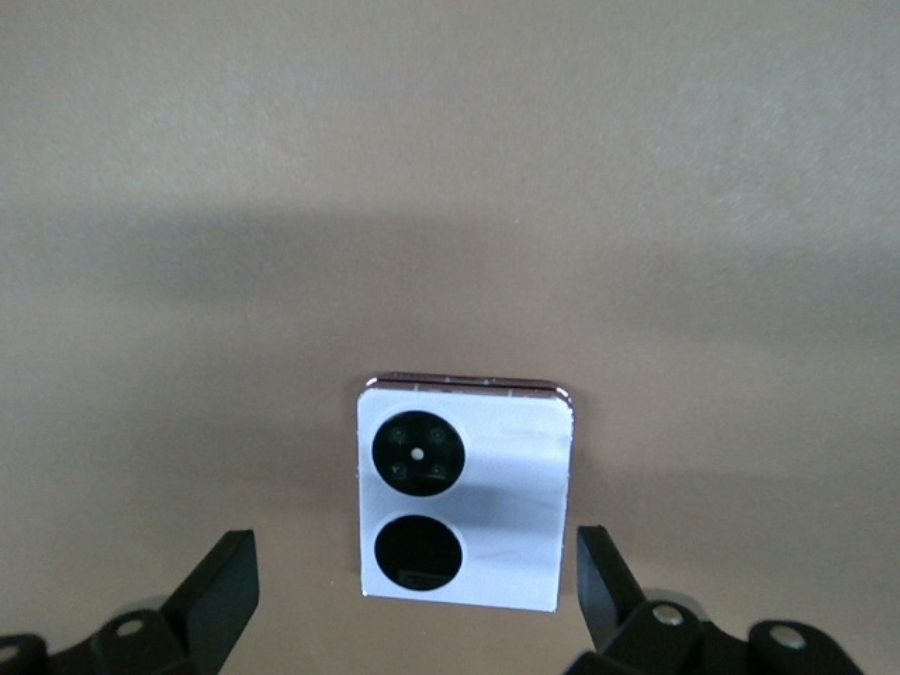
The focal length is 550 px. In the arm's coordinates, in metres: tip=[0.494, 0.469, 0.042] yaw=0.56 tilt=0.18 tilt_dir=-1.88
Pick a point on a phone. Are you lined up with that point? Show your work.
Phone: at (464, 456)
Where the gripper would land: (430, 498)
Error right in the image: about 0.011 m
Error up in the image: about 0.016 m
Image right, in the arm's axes = (cos(yaw), sin(yaw)) = (cos(0.56), sin(0.56)) = (0.847, 0.531)
Image up, in the arm's axes = (-sin(yaw), cos(yaw)) = (-0.531, 0.847)
Move = error right * image right + error up * image up = 0.011 * (0.847, 0.531) + 0.016 * (-0.531, 0.847) = (0.001, 0.019) m
Target = tip + move = (0.494, 0.469) + (0.001, 0.019) = (0.495, 0.488) m
Length of the move = sqrt(0.001^2 + 0.019^2) = 0.019 m
Lined up (within 0.02 m)? 0.019 < 0.02, so yes
